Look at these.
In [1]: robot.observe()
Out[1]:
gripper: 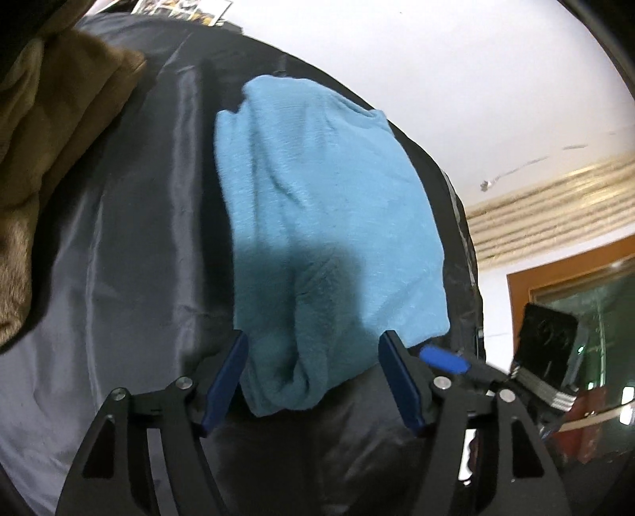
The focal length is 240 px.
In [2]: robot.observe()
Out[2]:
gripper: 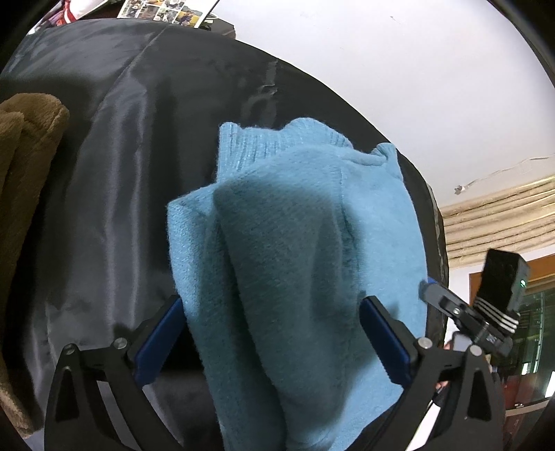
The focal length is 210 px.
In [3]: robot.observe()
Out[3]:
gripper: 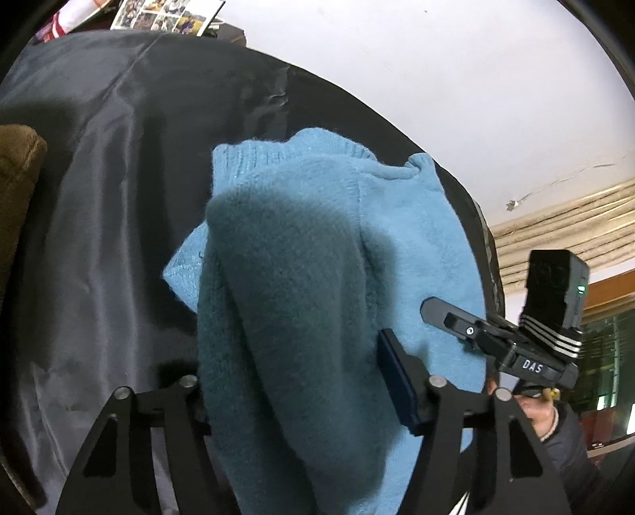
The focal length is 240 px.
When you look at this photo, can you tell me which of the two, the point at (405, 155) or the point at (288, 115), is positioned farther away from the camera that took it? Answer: Probably the point at (405, 155).
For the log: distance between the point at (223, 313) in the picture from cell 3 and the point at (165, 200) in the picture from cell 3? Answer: About 10.5 cm apart.
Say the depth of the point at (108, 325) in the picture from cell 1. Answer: Somewhere near 10.3 cm.
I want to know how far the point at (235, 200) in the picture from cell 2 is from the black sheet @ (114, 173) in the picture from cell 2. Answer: Approximately 9.9 cm.
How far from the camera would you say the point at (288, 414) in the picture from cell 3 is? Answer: 7.6 cm or so.
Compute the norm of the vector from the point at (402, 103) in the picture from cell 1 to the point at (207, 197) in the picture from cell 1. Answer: It's about 94.8 cm.
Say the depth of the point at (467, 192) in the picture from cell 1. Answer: 107.1 cm from the camera.
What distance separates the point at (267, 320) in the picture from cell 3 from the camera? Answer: The point at (267, 320) in the picture from cell 3 sits about 8.0 cm away.
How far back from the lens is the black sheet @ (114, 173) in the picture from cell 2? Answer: The black sheet @ (114, 173) in the picture from cell 2 sits about 11.5 cm away.
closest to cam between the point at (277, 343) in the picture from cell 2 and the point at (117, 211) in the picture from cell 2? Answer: That's the point at (277, 343) in the picture from cell 2.
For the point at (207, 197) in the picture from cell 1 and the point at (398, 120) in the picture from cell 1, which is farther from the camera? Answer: The point at (398, 120) in the picture from cell 1 is further away.
